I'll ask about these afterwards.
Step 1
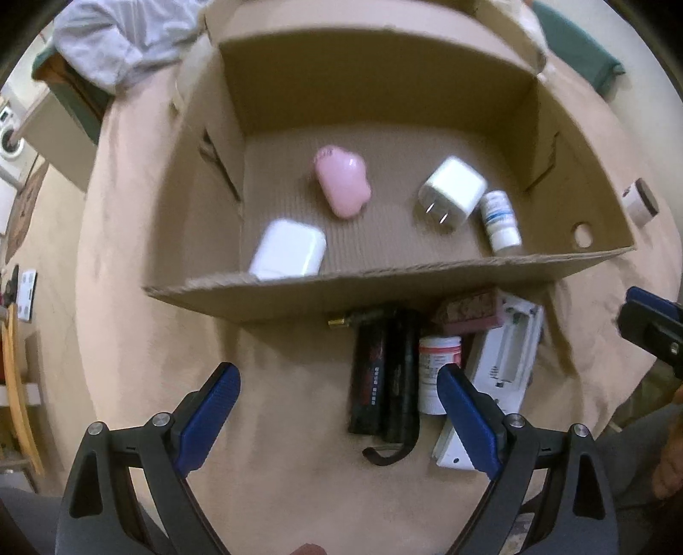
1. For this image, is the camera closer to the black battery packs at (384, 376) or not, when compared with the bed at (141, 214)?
Yes.
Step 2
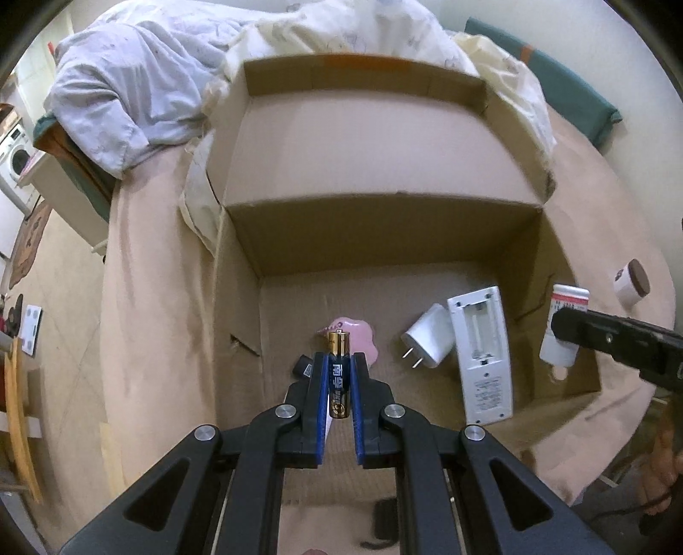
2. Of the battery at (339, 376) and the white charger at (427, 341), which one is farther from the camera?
The white charger.
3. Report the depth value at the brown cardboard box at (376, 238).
22.0 centimetres.
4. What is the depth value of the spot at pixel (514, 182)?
19.5 centimetres.
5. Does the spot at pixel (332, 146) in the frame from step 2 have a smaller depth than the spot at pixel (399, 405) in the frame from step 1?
No.
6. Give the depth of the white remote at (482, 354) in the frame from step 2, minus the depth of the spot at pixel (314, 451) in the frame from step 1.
4.6 centimetres.
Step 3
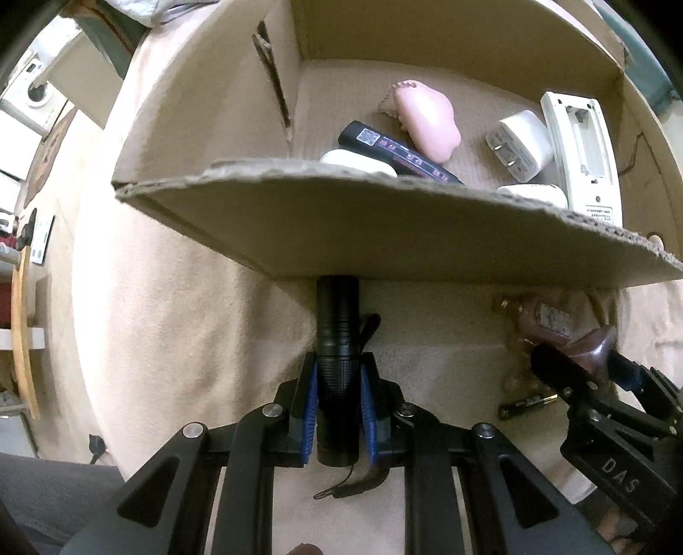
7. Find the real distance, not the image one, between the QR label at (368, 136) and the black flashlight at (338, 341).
10.8 centimetres.
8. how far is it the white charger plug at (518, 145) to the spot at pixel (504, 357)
12.7 centimetres.
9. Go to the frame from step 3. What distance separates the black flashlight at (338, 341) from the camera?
11.0 centimetres.
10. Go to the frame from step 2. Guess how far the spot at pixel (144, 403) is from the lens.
19.5 centimetres.
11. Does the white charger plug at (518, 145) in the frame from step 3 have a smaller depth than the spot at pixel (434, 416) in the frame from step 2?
Yes.
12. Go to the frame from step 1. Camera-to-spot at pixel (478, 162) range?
21.3 centimetres.
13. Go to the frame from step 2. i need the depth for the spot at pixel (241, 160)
18.0 centimetres.
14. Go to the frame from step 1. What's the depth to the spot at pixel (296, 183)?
19.6 centimetres.
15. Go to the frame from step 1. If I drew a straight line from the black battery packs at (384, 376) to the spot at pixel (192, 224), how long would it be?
13.7 centimetres.
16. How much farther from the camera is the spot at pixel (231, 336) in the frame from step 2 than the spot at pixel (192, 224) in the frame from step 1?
5.1 centimetres.
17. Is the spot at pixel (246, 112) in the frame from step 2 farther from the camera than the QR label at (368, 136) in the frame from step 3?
Yes.
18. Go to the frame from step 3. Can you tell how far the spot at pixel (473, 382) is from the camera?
11.9 centimetres.
